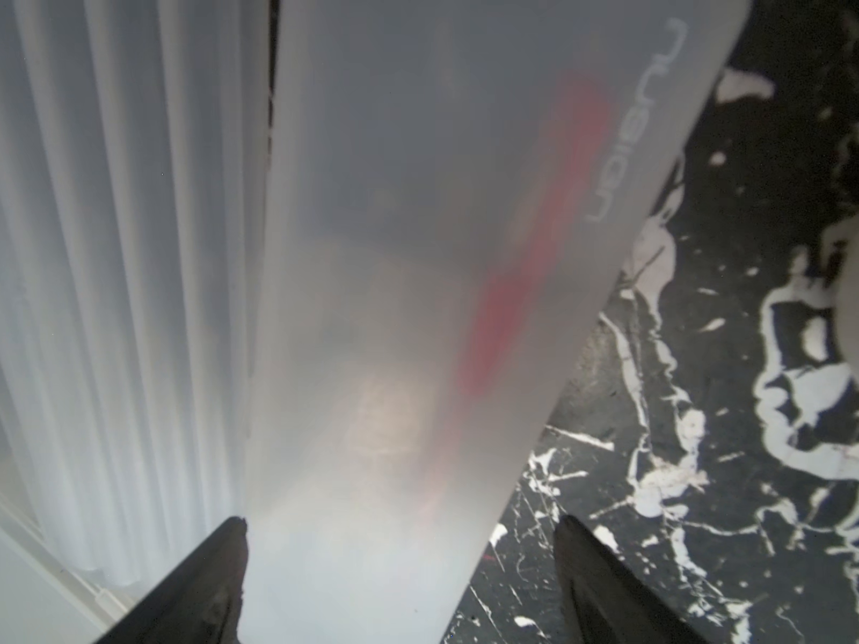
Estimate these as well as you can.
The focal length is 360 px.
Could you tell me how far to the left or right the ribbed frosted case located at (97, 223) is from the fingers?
It comes to 0.084 metres left.
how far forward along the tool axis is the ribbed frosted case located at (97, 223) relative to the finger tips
The ribbed frosted case located at (97, 223) is 0.037 metres ahead.
